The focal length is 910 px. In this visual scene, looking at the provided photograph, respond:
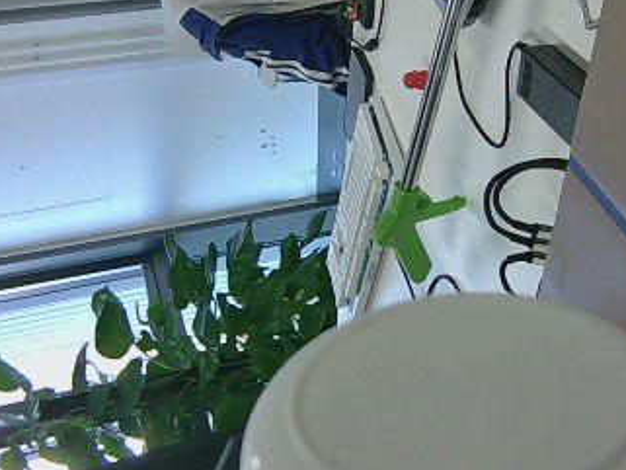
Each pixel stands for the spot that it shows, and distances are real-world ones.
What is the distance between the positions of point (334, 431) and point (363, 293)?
1.331 metres

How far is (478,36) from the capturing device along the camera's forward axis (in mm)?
876

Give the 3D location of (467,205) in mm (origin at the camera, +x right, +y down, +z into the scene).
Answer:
(169, -32, 987)

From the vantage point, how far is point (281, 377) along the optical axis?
0.123 metres

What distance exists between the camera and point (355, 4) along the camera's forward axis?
1.185m

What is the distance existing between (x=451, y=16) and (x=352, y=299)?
763 mm

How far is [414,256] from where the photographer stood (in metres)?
0.990

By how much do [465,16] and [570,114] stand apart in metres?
0.211

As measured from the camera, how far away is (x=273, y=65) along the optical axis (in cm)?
156.5

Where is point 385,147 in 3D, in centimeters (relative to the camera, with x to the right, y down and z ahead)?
(9.2, -11.3, 116.0)

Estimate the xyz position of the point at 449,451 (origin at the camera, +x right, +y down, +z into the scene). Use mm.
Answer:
(16, 24, 104)

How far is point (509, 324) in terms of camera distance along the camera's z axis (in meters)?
0.125

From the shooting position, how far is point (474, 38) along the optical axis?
2.905 feet

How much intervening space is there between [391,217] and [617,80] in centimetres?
43.2

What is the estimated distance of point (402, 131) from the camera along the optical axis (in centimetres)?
113.5

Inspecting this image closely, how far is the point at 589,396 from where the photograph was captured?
11.0cm

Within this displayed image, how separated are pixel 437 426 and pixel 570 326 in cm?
2.7
